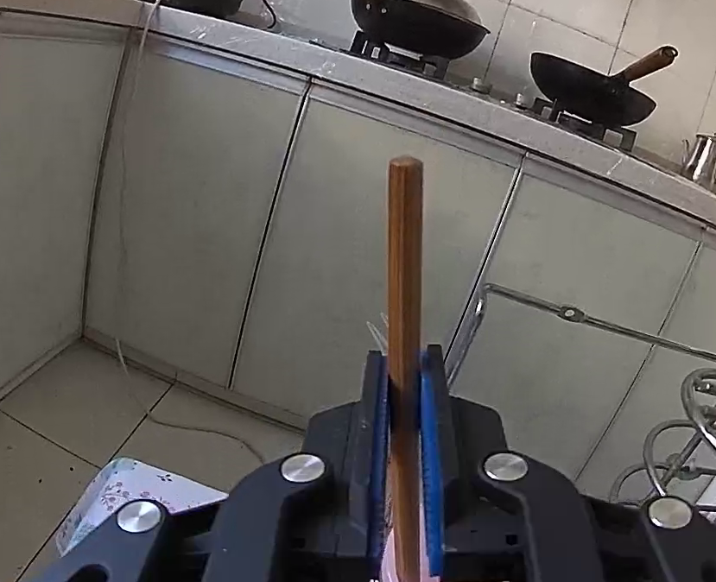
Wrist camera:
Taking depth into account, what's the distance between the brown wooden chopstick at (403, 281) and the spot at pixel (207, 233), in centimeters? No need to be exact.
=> 93 centimeters
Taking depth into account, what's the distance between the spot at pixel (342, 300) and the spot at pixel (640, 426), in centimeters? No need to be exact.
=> 70 centimeters
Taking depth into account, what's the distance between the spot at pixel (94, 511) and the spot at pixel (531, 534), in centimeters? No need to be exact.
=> 31 centimeters
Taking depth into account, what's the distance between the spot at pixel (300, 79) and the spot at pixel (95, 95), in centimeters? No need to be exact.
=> 39 centimeters
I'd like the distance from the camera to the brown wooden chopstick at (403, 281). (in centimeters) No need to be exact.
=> 12 centimeters
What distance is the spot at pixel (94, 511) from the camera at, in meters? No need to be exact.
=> 0.28 meters
